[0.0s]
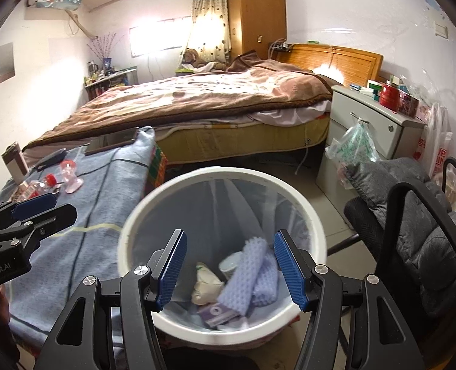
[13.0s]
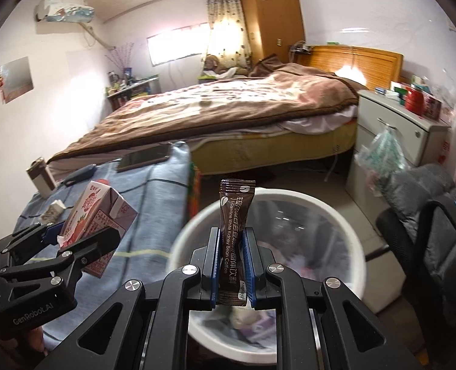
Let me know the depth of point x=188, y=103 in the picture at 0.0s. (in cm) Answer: The camera is 82.6 cm from point x=188, y=103 in the picture at 0.0s.
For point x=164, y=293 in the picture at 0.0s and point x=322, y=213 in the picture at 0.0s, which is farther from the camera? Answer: point x=322, y=213 in the picture at 0.0s
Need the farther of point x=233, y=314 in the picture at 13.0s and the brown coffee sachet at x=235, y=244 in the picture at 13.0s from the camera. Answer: That would be point x=233, y=314 in the picture at 13.0s.
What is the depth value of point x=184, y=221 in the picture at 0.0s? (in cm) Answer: The depth is 28.7 cm.
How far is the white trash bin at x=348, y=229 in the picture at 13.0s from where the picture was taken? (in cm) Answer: Its depth is about 20.2 cm.
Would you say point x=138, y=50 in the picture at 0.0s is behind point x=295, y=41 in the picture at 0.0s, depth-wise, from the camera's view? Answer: Yep
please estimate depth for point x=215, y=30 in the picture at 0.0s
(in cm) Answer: The camera is 200.3 cm from point x=215, y=30 in the picture at 0.0s.
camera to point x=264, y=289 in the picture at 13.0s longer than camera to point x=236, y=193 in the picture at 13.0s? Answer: Nope
